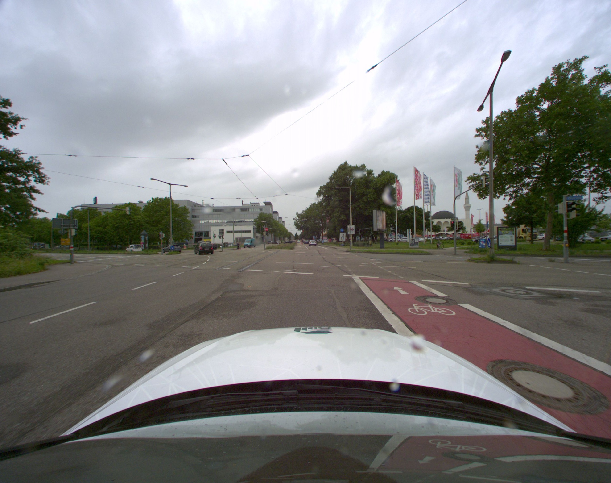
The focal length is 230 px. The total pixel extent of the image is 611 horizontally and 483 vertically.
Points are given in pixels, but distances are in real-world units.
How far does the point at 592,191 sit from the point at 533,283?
68.2 feet

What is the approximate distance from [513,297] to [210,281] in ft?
31.7

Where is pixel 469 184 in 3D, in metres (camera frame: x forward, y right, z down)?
(22.50, 15.74, -5.45)

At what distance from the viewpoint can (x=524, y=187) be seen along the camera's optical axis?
21.4m

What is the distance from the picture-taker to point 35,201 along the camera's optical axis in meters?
32.8

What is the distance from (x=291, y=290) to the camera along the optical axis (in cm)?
697

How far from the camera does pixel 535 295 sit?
5.87m

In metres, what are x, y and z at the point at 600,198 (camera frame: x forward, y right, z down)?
(18.57, 23.62, -3.29)

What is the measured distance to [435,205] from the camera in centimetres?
4023

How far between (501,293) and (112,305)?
33.6 ft

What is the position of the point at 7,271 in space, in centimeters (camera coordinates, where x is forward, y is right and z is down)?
(1140, -1508, 152)

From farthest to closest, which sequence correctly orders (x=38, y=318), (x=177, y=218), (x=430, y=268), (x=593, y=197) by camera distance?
(x=177, y=218)
(x=593, y=197)
(x=430, y=268)
(x=38, y=318)

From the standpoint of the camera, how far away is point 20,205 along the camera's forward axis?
2561 cm

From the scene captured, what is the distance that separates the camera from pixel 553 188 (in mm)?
17676

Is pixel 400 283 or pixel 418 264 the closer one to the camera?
pixel 400 283

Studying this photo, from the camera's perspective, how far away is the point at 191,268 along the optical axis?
14.0 metres

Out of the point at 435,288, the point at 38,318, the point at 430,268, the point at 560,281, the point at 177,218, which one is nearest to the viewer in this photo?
the point at 38,318

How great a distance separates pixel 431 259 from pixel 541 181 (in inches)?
457

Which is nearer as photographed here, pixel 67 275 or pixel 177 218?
pixel 67 275

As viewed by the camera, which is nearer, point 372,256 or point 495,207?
point 495,207

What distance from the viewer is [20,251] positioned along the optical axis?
14.3 metres

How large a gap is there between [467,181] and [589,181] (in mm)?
8315

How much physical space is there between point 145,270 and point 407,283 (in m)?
14.5
